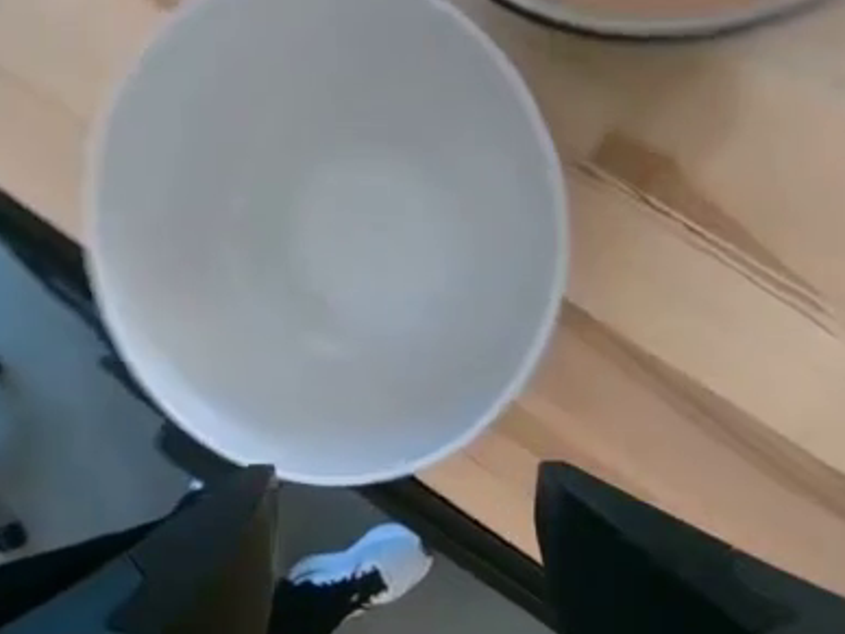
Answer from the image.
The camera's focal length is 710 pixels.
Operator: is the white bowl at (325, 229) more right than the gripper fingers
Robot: no
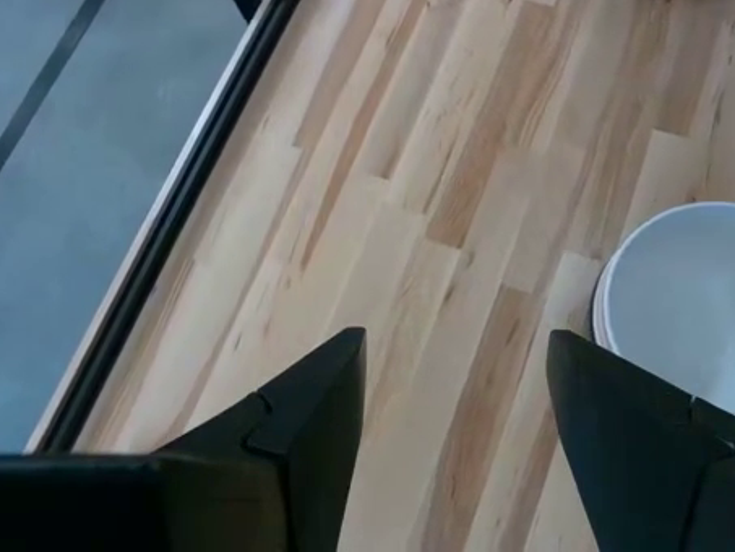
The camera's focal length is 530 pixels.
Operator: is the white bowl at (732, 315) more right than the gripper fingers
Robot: yes
